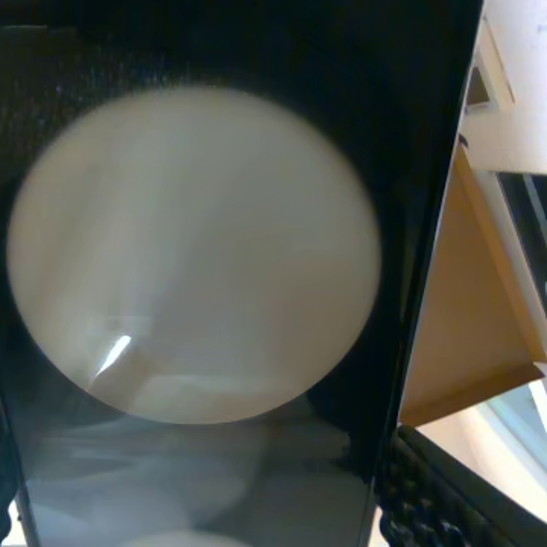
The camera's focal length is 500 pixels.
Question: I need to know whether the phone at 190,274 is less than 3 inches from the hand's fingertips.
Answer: Yes.

